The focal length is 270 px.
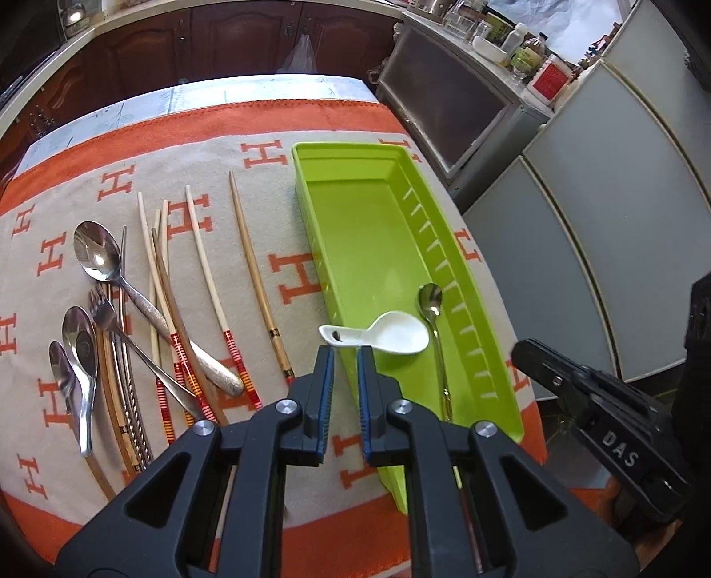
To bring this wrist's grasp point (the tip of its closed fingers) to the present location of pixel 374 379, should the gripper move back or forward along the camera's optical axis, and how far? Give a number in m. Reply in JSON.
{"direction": "back", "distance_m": 0.038}

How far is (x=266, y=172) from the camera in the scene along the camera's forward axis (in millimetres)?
255

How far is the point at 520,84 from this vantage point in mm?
511

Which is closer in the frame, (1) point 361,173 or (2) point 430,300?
(2) point 430,300

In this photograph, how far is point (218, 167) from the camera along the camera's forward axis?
0.243 m

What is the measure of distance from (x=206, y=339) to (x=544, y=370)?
0.223m

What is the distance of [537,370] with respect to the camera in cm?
12.2

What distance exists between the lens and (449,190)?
724 mm

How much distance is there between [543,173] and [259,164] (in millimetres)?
566

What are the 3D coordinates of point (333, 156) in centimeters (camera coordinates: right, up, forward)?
(-1.4, 11.8, 24.3)

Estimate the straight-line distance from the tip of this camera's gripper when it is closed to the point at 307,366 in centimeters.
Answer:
7.5

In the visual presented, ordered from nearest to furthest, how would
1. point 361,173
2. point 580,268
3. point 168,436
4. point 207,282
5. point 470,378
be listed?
point 168,436 → point 207,282 → point 470,378 → point 361,173 → point 580,268

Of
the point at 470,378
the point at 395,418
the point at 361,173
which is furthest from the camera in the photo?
the point at 361,173

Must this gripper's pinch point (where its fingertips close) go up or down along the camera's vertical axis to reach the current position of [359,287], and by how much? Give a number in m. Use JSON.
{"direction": "up", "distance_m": 0.028}

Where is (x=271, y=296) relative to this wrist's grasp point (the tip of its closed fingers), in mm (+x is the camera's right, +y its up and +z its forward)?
(-60, 22, 76)

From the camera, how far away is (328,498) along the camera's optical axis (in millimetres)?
153

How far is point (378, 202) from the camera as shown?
27.5 centimetres

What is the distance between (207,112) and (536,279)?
69.3cm

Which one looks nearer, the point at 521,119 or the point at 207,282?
the point at 207,282

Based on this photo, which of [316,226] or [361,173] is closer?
[316,226]

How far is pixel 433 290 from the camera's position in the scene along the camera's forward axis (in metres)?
0.234

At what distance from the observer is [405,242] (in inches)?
10.33

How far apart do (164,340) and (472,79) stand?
820 millimetres

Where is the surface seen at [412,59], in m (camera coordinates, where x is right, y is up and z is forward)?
(0.219, 0.750, 0.689)

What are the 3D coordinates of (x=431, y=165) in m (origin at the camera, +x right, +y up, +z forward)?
(0.251, 0.346, 0.751)

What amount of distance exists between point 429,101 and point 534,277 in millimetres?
600

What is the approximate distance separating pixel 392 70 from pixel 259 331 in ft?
3.425
